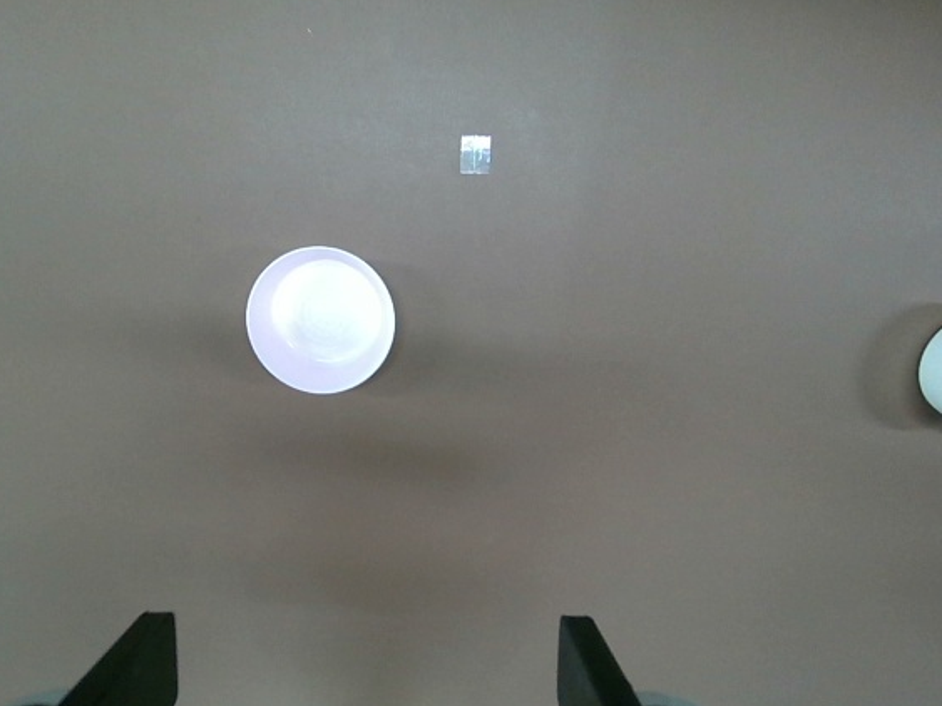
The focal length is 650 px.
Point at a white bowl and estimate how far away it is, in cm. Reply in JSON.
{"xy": [318, 306], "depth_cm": 56.6}
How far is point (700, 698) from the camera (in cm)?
67.5
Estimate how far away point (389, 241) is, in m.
0.55
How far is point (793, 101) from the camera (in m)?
0.53
